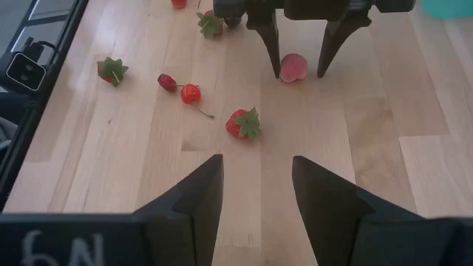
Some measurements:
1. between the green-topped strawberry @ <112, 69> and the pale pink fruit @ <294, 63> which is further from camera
green-topped strawberry
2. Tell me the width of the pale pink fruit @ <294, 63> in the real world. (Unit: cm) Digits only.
3.0
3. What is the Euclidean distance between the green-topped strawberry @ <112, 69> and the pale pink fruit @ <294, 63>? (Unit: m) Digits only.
0.244
